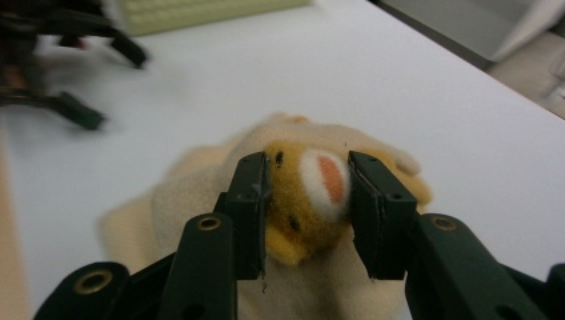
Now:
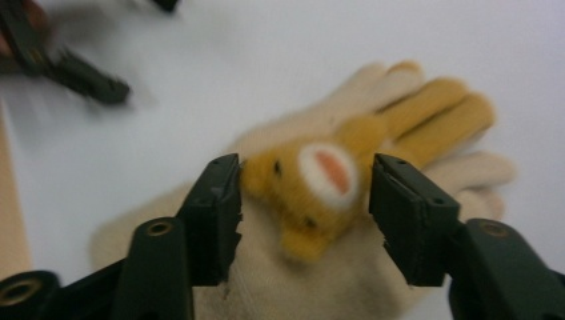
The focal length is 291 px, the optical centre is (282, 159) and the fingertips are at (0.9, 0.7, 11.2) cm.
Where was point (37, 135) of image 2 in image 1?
[30, 148]
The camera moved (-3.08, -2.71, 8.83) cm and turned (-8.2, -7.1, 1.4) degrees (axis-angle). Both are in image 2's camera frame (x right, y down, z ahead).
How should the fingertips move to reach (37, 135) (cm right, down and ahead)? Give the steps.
Match in image 1: (30, 148)
Lens distortion: small
Corrected for the turn = (30, 148) rotated by (8.2, 7.1, -1.4) degrees = (84, 114)
Shift in x = 84 - 37 = 47 px
Pixels from centre = 84 - 282 = -198 px
Depth = (focal length · move right - pixels from centre · move ahead) / shift = (291 · (-3.08) - (-198) · 8.83) / 47 = (-896.28 - (-1748.34)) / 47 = 852.06 / 47 = 18.1 cm
Right of the camera ≈ -15.4 cm
Down from the camera ≈ -1.5 cm
From the fingertips = (right, down, depth) - fingertips = (-15.4, -1.5, 18.1) - (0.9, 0.7, 11.2) = (-16.3, -2.2, 6.9) cm
Would the fingertips close on that exact spot? no
